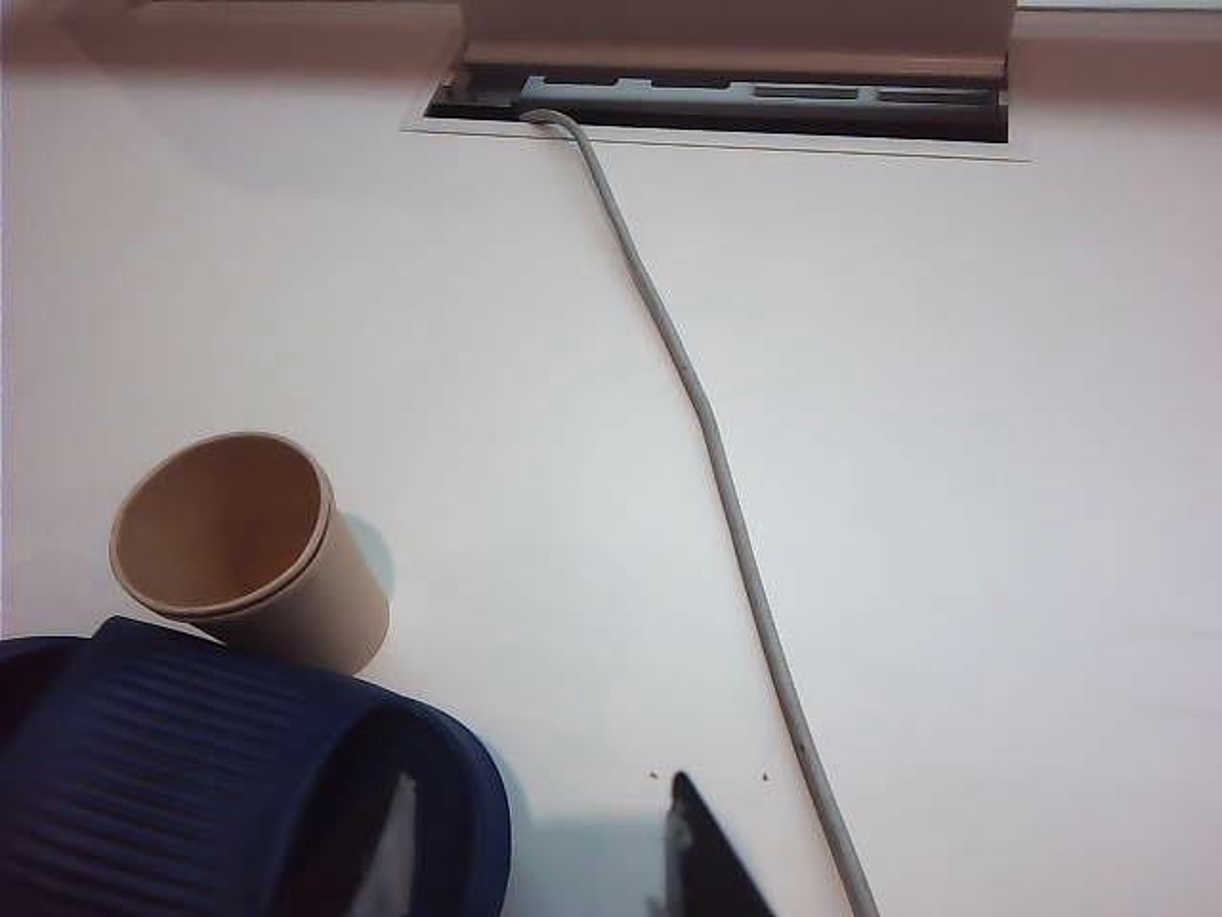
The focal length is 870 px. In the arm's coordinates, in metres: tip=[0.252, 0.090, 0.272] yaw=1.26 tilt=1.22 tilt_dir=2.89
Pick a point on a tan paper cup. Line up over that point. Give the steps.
Tan paper cup: at (251, 545)
Going straight down, the gripper lands: below the image
Gap right in the image ≈ -0.174 m
Gap up in the image ≈ 0.157 m
Image right, in the arm's axes = (cos(yaw), sin(yaw)) = (cos(1.26), sin(1.26)) = (0.306, 0.952)
Image up, in the arm's axes = (-sin(yaw), cos(yaw)) = (-0.952, 0.306)
Move = gap right × image right + gap up × image up = -0.174 × (0.306, 0.952) + 0.157 × (-0.952, 0.306) = (-0.203, -0.118) m
New position = tip + move = (0.252, 0.090) + (-0.203, -0.118) = (0.049, -0.028) m
Distance to move = √((-0.203)² + (-0.118)²) = 0.235 m
Lined up already (within 0.02 m)? 0.235 ≥ 0.02, so no
